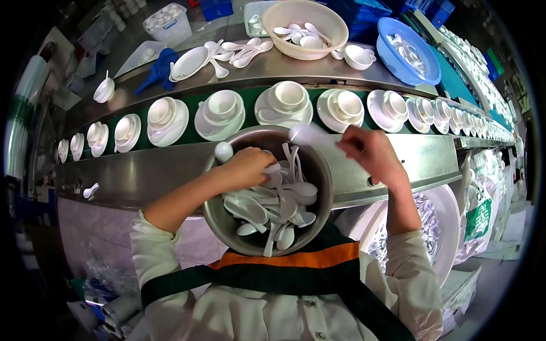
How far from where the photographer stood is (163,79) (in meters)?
0.483

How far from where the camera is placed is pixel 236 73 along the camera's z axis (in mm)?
490

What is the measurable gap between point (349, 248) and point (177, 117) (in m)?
0.566

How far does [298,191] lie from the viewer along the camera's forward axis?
33.6 centimetres

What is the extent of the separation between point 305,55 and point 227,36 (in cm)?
180.7

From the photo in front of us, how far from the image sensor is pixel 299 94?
1.509 feet

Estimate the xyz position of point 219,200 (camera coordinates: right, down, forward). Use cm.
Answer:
(-11.5, 8.5, 36.6)

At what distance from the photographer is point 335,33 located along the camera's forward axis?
45.3cm

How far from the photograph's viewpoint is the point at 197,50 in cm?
47.1

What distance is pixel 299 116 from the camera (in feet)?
1.573

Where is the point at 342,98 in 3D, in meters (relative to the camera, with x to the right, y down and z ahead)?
(0.196, -0.173, 0.431)

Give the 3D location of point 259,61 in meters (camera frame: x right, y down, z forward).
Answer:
(-0.039, -0.332, 0.515)

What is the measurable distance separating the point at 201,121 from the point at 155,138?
0.172m

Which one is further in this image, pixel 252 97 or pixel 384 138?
pixel 252 97

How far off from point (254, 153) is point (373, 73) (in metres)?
0.542

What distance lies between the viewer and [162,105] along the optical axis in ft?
1.508

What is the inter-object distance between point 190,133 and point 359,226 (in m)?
0.798

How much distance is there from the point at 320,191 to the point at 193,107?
0.453 m

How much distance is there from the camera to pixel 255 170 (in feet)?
0.987
